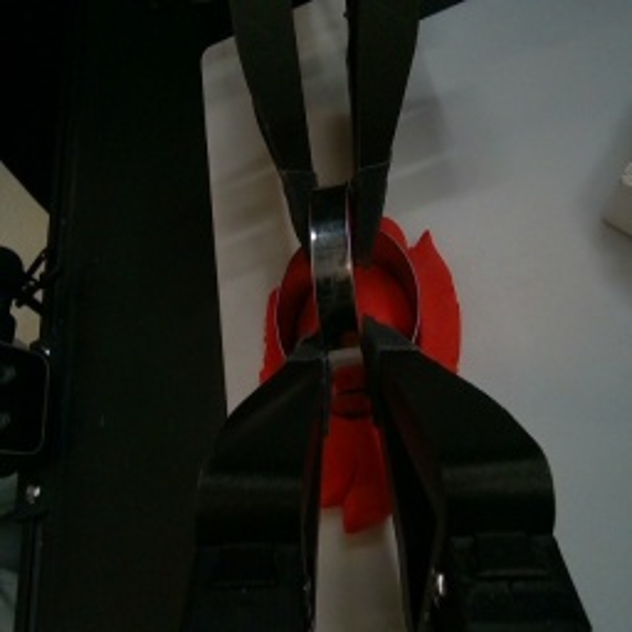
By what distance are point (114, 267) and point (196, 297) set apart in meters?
0.055

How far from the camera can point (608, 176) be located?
169 mm

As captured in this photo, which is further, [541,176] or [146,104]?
[146,104]

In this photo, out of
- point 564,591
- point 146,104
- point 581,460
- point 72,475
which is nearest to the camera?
point 564,591

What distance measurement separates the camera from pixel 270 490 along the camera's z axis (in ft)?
0.235

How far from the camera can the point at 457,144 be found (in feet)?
0.620

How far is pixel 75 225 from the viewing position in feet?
0.751

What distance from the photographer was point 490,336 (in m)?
0.159

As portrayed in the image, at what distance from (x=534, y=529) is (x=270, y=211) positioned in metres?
0.161

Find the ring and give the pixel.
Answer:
(332,248)

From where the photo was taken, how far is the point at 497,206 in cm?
17.5

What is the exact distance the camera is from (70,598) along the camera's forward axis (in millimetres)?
167

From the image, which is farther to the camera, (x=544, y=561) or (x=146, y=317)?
(x=146, y=317)

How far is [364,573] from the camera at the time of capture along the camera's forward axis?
0.143 meters

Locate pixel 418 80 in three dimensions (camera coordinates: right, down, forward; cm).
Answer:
(5.3, -9.4, 20.6)

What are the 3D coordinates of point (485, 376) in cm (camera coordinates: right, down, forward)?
(6.7, 1.9, 15.5)

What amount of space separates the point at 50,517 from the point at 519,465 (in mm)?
202

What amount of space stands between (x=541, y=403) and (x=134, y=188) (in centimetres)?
22.5
